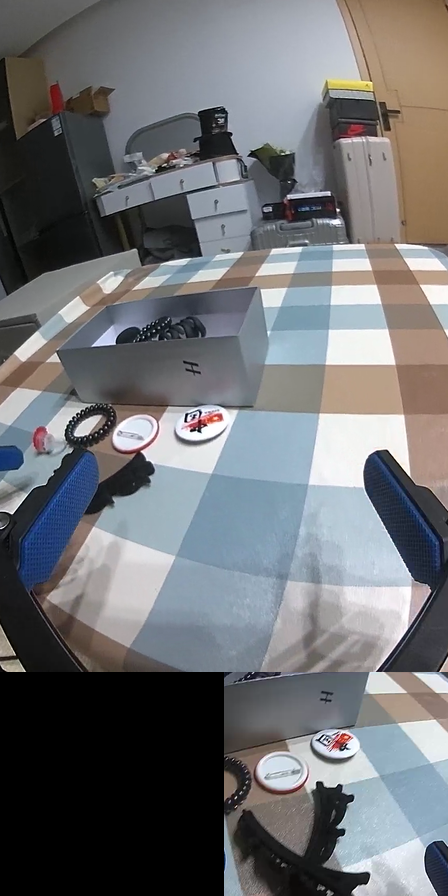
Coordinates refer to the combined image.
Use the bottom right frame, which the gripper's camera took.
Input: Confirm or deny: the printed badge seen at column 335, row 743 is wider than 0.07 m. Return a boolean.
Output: false
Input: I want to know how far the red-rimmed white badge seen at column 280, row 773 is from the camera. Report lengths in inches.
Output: The depth is 7.4 in.
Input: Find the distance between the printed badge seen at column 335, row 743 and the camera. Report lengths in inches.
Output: Its depth is about 8.5 in.
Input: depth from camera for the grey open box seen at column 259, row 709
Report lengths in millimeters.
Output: It's roughly 183 mm from the lens.
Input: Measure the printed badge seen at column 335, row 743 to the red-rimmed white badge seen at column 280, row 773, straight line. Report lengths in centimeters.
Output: Roughly 5.8 cm.
